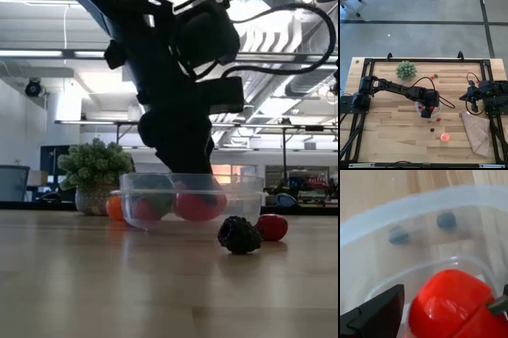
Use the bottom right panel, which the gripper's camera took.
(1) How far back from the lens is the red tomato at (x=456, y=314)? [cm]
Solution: Approx. 7.7cm.
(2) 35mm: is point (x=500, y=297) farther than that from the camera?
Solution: Yes.
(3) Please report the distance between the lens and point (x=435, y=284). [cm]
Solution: Approx. 8.8cm.
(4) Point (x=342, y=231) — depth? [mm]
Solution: Approx. 155mm.
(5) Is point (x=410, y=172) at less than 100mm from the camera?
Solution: No.
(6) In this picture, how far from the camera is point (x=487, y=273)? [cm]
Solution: Approx. 13.3cm.
